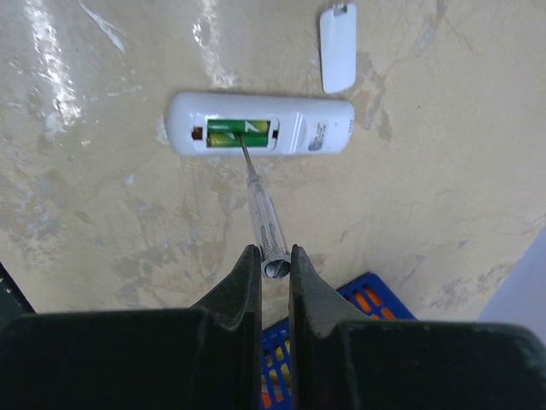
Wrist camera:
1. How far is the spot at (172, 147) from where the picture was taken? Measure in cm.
Roughly 24.8 cm
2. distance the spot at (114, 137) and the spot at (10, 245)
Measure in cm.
Roughly 12.3 cm
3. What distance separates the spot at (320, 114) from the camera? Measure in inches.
Roughly 9.9 in
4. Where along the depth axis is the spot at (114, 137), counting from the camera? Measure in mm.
Roughly 230 mm
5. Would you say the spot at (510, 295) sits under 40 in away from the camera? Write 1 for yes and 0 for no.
1
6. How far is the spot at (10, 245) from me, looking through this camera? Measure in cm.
Roughly 25.5 cm
